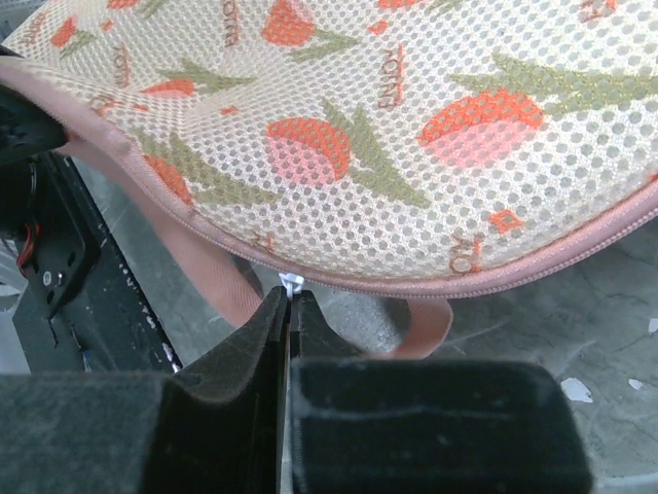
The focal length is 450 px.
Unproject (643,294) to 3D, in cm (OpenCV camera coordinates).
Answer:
(9.0, 1.4, 13.0)

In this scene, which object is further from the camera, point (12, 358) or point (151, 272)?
point (12, 358)

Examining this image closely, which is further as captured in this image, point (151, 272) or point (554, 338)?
point (151, 272)

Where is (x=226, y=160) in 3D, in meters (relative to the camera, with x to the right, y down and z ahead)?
(-0.031, -0.026, 0.132)

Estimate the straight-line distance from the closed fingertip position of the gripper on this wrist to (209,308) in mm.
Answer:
92

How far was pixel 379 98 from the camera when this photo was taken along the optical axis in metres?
0.135

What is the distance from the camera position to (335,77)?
0.144m

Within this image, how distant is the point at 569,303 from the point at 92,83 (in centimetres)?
17.1

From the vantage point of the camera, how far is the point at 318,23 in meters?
0.159

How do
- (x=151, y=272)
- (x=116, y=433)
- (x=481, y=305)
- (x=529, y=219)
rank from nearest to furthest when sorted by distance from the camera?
(x=116, y=433), (x=529, y=219), (x=481, y=305), (x=151, y=272)

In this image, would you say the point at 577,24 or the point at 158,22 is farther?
the point at 158,22

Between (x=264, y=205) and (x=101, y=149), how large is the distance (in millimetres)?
60

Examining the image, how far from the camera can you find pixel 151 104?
14.9cm

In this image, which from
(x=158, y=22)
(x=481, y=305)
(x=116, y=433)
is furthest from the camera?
(x=158, y=22)

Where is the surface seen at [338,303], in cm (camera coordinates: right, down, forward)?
(0.4, 2.3, 18.4)

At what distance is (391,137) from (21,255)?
311 millimetres

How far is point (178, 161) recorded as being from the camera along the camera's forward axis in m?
0.133

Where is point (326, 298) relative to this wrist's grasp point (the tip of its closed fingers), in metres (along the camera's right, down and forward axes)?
(0.011, 0.004, 0.039)

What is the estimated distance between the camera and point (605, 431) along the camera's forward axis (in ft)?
0.433

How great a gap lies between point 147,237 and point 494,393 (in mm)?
255

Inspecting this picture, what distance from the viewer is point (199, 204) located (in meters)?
0.128

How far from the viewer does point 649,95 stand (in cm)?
9.9

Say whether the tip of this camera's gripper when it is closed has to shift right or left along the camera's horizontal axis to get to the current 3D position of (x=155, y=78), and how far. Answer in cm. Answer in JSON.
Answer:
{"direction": "left", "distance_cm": 5.3}

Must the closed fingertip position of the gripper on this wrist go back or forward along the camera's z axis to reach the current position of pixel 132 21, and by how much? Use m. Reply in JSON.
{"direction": "forward", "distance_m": 0.029}

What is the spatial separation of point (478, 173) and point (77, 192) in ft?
0.932

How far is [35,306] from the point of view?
12.39 inches
